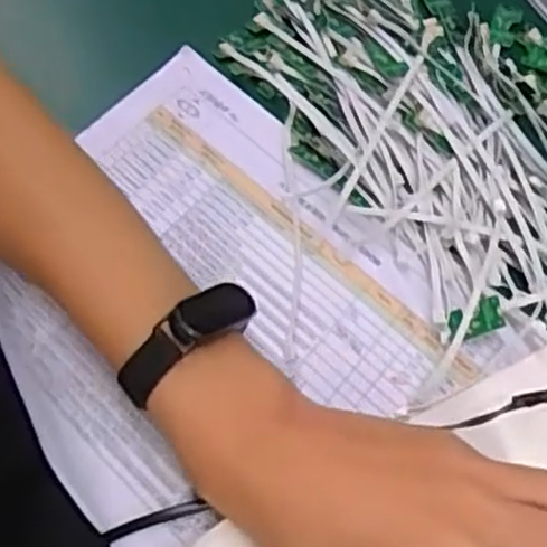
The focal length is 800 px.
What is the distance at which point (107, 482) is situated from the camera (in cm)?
37.9

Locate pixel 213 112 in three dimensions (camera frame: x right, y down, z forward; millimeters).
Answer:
(-35, -93, 452)

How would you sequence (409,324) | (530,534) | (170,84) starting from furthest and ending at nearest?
1. (170,84)
2. (409,324)
3. (530,534)

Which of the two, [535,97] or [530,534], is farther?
[535,97]

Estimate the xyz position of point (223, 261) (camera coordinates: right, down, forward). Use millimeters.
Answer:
(-26, -8, 422)

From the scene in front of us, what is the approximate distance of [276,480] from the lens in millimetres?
327

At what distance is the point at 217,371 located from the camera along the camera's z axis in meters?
0.340

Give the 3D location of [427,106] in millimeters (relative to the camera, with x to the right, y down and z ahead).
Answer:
(84, -90, 422)

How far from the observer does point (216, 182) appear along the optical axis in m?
0.435

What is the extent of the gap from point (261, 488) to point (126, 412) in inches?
3.52

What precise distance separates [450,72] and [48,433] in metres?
0.286

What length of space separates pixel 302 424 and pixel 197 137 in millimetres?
183

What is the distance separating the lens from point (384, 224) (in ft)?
1.362

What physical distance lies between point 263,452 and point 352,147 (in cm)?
17.6

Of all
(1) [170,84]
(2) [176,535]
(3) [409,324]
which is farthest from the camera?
(1) [170,84]

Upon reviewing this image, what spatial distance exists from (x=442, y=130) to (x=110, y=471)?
0.760 ft

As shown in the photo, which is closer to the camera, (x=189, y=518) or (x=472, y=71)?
(x=189, y=518)

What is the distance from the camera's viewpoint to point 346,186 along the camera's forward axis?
0.421 meters

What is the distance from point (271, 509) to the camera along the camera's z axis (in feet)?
1.067

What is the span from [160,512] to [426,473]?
0.392ft

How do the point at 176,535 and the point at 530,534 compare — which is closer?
the point at 530,534

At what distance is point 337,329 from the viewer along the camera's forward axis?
409mm

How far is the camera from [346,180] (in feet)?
1.382
